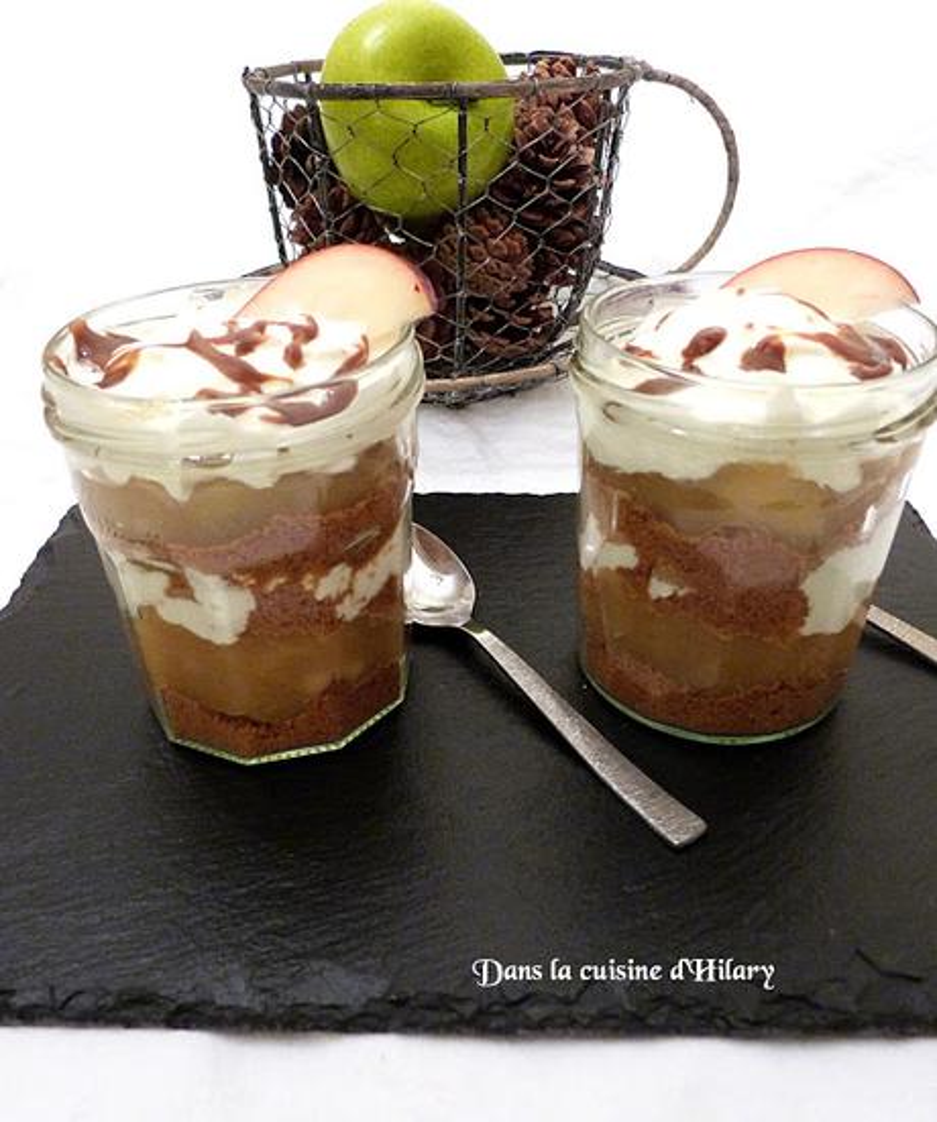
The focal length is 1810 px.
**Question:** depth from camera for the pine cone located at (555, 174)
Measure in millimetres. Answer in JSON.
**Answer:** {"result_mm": 587}

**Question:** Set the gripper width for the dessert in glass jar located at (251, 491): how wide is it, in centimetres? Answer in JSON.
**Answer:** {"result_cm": 7.6}

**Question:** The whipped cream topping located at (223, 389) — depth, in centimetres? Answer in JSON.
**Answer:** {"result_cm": 40.1}

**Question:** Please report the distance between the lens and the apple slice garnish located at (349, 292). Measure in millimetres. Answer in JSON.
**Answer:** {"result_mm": 437}

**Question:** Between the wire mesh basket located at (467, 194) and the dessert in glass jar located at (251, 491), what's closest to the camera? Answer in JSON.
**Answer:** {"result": "dessert in glass jar"}

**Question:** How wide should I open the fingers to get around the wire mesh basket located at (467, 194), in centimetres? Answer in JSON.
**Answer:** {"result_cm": 15.0}

